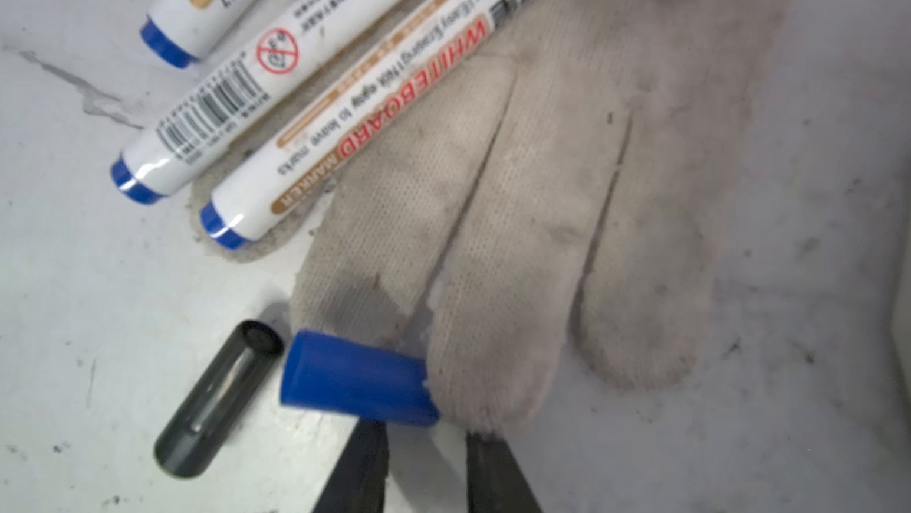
Operator: Picture this frame reflected across its vertical center line. On which side of the blue cap at (x=339, y=376), right or left, does the dirty white glove land?
Robot: left
Operator: If the picture were flipped upside down, would the dirty white glove be above the blue cap at (x=339, y=376)?
Robot: no
Operator: If a sideways scanning beam hits the dirty white glove after the blue cap at (x=339, y=376), is it travelling toward the left or right?
Robot: right
